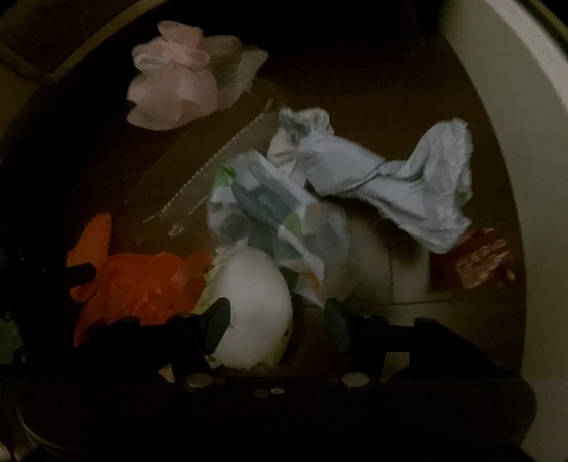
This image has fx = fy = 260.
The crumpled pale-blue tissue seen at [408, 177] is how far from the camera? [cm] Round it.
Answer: 13 cm.
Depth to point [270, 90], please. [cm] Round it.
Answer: 23 cm.
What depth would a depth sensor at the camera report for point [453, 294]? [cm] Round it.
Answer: 15 cm.
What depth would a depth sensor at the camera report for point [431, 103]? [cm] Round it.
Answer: 18 cm.
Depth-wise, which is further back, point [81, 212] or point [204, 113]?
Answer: Point [81, 212].
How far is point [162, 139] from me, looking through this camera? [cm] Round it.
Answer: 27 cm.
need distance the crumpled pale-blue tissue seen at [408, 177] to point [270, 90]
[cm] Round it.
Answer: 17 cm.
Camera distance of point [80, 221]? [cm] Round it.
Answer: 30 cm.
